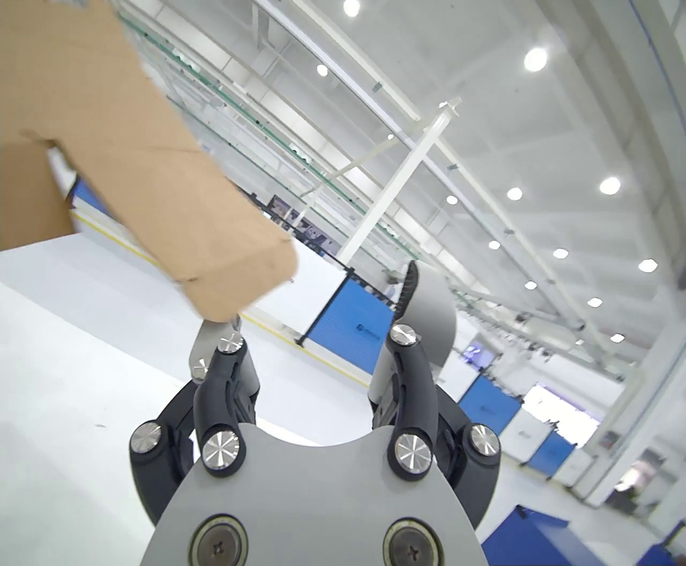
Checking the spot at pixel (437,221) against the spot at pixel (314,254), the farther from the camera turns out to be the spot at pixel (437,221).
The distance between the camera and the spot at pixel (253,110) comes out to 4.73m.
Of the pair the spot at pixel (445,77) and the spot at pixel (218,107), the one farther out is the spot at pixel (218,107).
